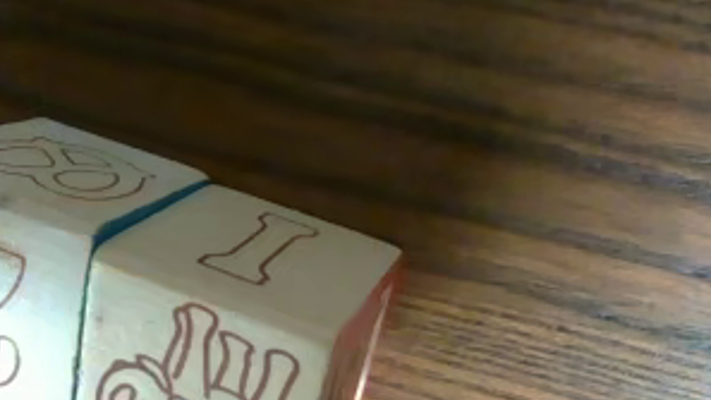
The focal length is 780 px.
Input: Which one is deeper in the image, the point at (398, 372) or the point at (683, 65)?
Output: the point at (398, 372)
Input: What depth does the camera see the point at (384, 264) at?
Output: 102 millimeters
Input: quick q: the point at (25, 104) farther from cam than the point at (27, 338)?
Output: yes
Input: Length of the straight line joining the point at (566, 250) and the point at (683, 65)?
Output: 27 millimeters
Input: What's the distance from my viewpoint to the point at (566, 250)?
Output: 103 millimeters
